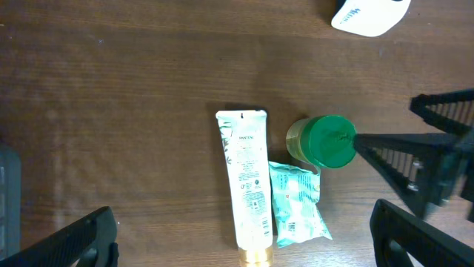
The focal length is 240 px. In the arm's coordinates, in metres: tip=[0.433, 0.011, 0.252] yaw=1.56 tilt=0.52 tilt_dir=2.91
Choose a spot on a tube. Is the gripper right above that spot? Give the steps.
Tube: pixel (248, 178)
Going straight down, the gripper lands at: (214, 165)
Error right in the picture ~ 0.044 m
Error up in the picture ~ -0.015 m
Picture right, in the arm's axes = (cos(yaw), sin(yaw)) = (cos(1.56), sin(1.56)) = (0.011, 1.000)
Picture up, in the arm's axes = (-sin(yaw), cos(yaw)) = (-1.000, 0.011)
Move = error right * picture right + error up * picture up = 0.044 * (0.011, 1.000) + (-0.015) * (-1.000, 0.011) = (0.015, 0.044) m
Goal = tip + move = (0.433, 0.011) + (0.015, 0.044) = (0.448, 0.055) m
Length of the move = sqrt(0.015**2 + 0.044**2) = 0.046 m
Lined up (within 0.02 m)? 0.046 >= 0.02, so no
